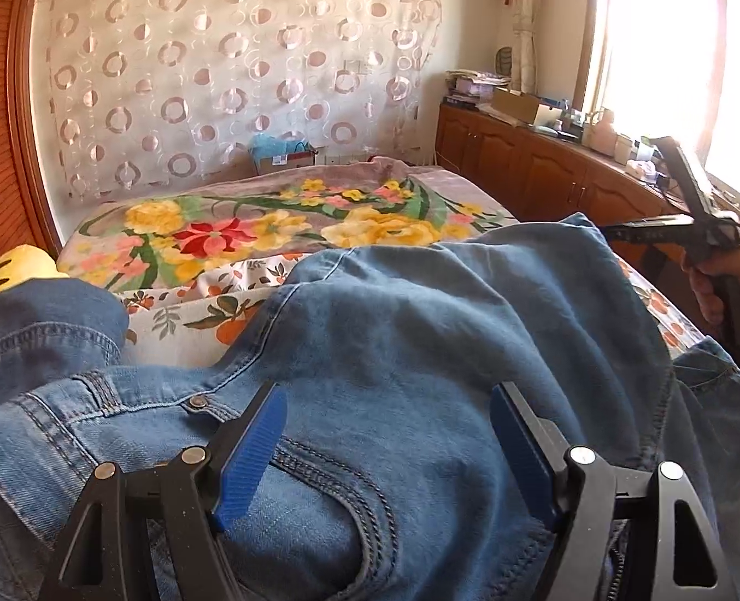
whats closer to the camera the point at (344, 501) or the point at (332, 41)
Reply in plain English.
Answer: Of the point at (332, 41) and the point at (344, 501), the one nearer the lens is the point at (344, 501).
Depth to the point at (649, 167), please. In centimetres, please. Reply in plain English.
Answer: The point at (649, 167) lies at roughly 87.8 cm from the camera.
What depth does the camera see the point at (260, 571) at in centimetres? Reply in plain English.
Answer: From the viewpoint of this photo, the point at (260, 571) is 7.5 cm away.
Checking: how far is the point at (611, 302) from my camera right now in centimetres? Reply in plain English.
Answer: Along the camera's viewing axis, the point at (611, 302) is 18.4 cm out.
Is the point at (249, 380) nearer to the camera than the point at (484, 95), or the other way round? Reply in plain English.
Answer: Of the two, the point at (484, 95) and the point at (249, 380), the one nearest the camera is the point at (249, 380).
